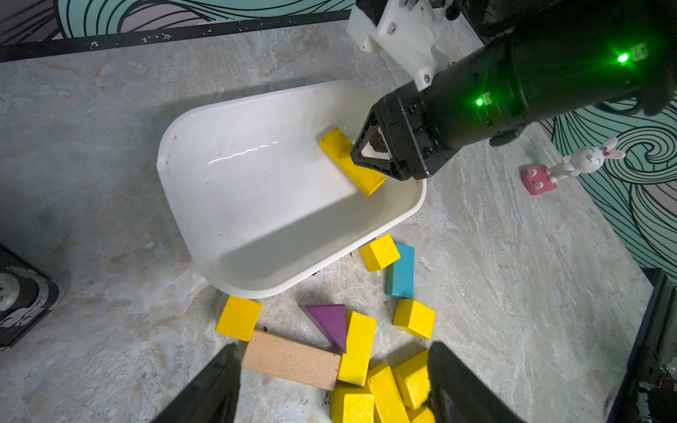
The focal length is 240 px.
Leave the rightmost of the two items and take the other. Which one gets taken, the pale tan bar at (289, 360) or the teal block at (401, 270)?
The pale tan bar.
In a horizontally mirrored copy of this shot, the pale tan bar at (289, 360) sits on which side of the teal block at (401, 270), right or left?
Right.
